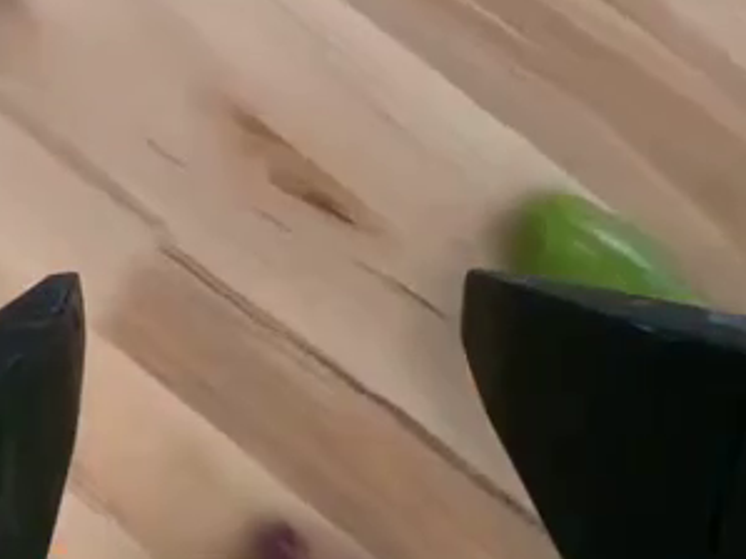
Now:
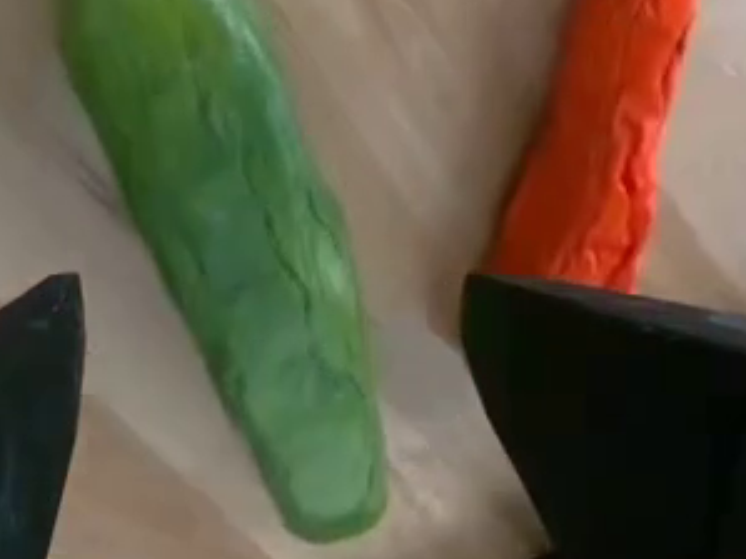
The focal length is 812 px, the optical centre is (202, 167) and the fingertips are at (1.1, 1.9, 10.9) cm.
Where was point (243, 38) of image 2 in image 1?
[647, 268]
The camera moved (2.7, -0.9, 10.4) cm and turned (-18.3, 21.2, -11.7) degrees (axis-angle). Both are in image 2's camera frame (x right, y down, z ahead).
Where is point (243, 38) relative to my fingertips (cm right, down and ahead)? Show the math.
Match in image 1: (647, 268)
Lens distortion: too large to triangulate
Depth ≈ 13.8 cm
Right of the camera = (x − centre x) × depth ÷ focal length = (243 − 202) × 13.8 ÷ 812 = 0.7 cm
Down from the camera = (y − centre y) × depth ÷ focal length = (38 − 167) × 13.8 ÷ 812 = -2.2 cm
Offset = (right, down, depth) − fingertips = (0.7, -2.2, 13.8) − (1.1, 1.9, 10.9) = (-0.4, -4.1, 2.9) cm
Between the fingers? no
